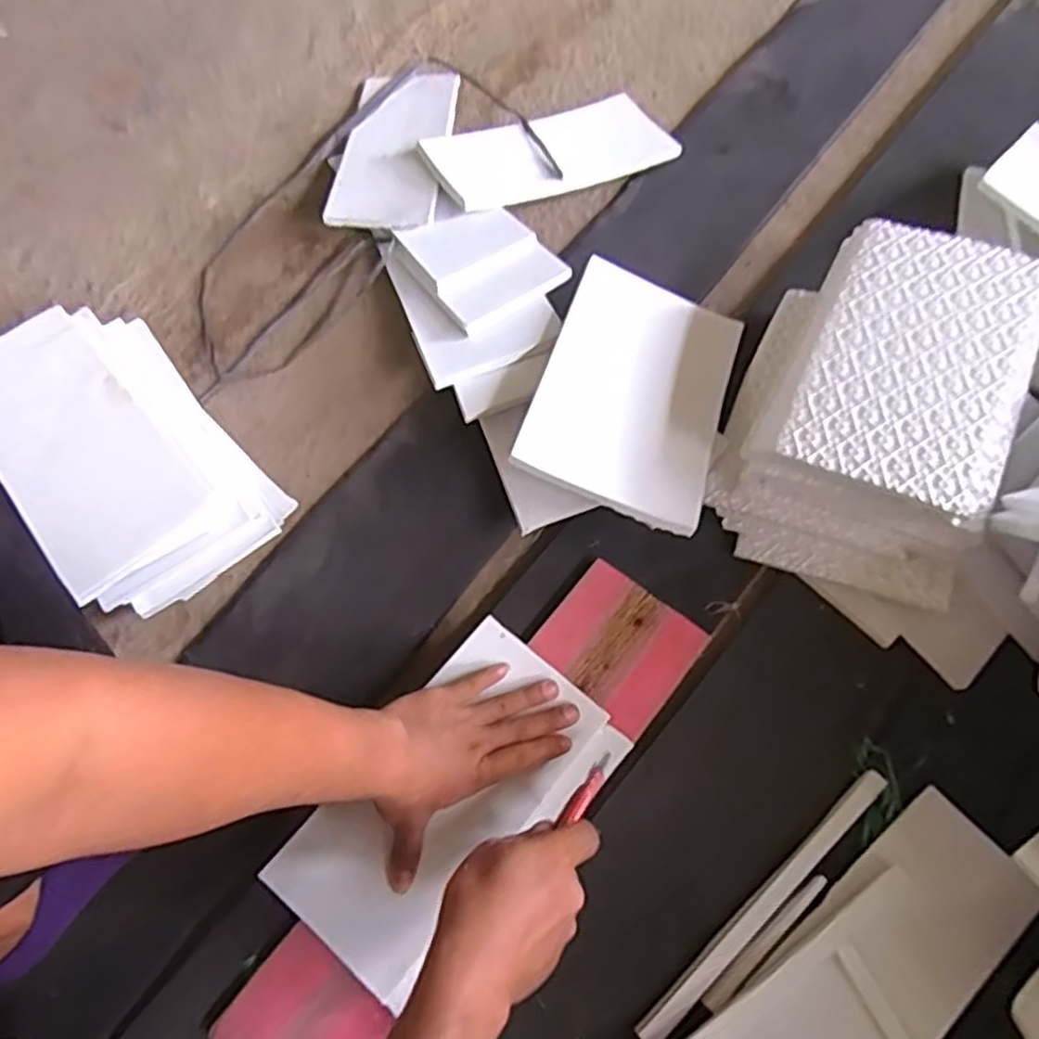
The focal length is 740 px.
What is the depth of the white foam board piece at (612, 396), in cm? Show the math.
Endpoints: (682, 298), (598, 503)
Actual size: about 21.1 cm
Size in pixels = sqrt((682 - 598)^2 + (503 - 298)^2) = 222 px
Depth = focal length * actual size / size in pixels = 740 * 21.1 / 222 = 70.3 cm
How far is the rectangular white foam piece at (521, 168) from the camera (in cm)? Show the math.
Endpoints: (435, 180), (661, 127)
Actual size: about 27.3 cm
Size in pixels = sqrt((661 - 435)^2 + (180 - 127)^2) = 232 px
Depth = focal length * actual size / size in pixels = 740 * 27.3 / 232 = 87.1 cm
